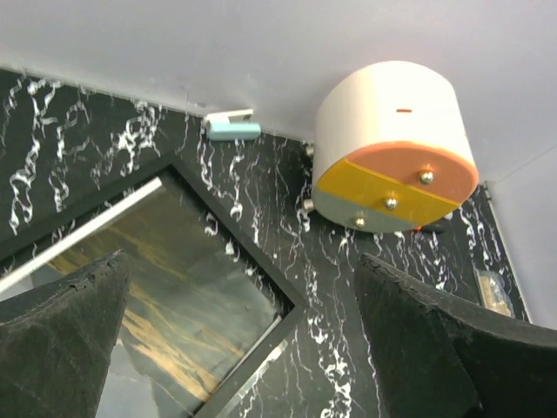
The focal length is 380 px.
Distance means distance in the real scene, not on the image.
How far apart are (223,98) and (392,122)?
0.31 m

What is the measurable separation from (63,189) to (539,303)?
99.0cm

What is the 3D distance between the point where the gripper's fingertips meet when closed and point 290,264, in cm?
49.2

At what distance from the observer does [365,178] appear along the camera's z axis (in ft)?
1.86

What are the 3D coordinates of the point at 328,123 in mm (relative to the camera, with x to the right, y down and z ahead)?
(80, -139, 623)

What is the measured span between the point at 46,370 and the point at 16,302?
0.71 inches

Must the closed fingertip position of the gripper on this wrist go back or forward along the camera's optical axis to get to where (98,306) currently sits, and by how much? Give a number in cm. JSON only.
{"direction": "back", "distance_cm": 3.5}

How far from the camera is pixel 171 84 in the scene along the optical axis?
641 millimetres

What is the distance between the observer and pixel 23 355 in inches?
2.90

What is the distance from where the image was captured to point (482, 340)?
7.2cm

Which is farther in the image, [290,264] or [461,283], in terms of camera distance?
[461,283]

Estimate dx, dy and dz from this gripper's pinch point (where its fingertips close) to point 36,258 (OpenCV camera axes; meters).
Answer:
(-0.299, 0.045, 0.311)

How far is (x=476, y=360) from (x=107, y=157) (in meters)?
0.59

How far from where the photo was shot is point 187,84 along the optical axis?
645mm

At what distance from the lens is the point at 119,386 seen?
17.35 inches

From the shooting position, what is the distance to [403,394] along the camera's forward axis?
0.349 feet

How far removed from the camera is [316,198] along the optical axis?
629 mm

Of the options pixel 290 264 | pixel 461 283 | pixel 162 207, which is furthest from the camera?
pixel 461 283

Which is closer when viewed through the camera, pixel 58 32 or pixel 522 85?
pixel 58 32

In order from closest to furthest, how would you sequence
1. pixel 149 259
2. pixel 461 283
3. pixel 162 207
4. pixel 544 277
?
1. pixel 149 259
2. pixel 162 207
3. pixel 461 283
4. pixel 544 277

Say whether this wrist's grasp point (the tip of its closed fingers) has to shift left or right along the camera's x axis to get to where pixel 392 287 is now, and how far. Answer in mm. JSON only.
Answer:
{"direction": "right", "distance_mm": 48}

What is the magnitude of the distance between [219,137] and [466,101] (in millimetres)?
476

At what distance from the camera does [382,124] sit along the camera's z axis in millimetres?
532

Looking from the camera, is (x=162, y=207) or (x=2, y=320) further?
(x=162, y=207)

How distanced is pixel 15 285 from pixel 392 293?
1.598 feet

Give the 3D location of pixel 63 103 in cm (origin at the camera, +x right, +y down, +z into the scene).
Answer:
(-34.4, -16.9, 57.2)

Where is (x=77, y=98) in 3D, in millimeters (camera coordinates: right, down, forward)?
(-327, -180, 587)
